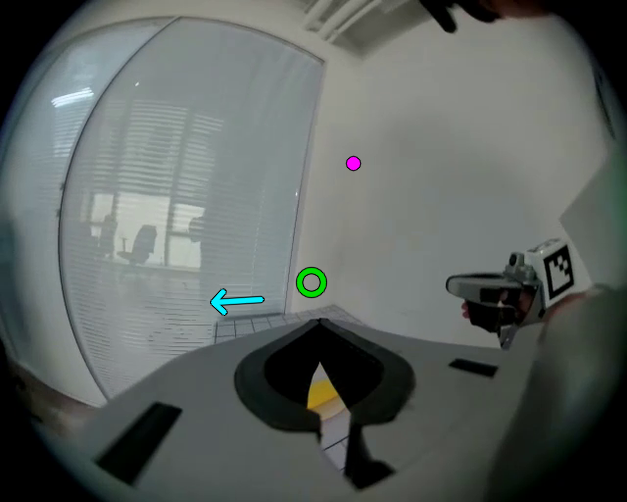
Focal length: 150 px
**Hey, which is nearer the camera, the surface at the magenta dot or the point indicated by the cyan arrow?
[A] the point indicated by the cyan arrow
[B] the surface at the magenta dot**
[A]

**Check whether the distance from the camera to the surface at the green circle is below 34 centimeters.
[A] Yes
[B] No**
[B]

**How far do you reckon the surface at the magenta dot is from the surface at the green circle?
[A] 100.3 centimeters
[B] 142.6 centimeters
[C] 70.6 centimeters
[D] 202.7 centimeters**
[C]

